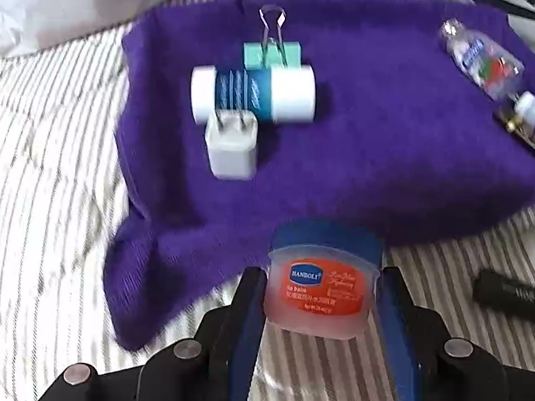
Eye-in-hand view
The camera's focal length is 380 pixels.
- Suppose a robot must pull the purple towel @ <406, 153>, not push it, so it ends up further off-centre in the image. Which side of the purple towel @ <406, 153> should the gripper hold, right or left?
= right
- If the image were rotated 180 degrees, which side would the purple towel @ <406, 153> be on, left or right?
= left
